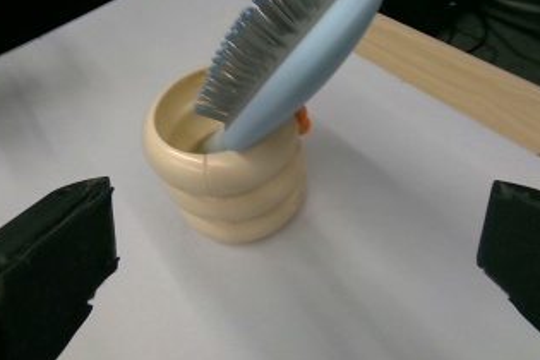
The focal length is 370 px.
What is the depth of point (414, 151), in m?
0.307
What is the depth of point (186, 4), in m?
0.503
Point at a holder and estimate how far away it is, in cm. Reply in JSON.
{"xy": [227, 180], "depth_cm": 21.2}
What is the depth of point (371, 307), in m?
0.240
